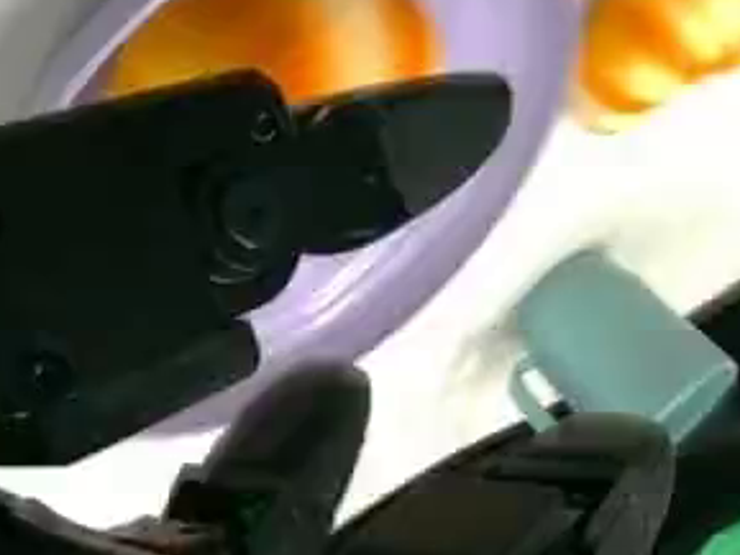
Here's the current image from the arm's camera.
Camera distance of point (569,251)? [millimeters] 522 mm or so.
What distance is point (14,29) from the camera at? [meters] Point (14,29) sits about 0.243 m away.
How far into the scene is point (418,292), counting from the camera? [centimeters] Maybe 41.3 cm.
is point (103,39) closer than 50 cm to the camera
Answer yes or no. yes
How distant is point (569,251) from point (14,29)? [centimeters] I get 33.6 cm.
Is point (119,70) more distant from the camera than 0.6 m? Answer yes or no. no
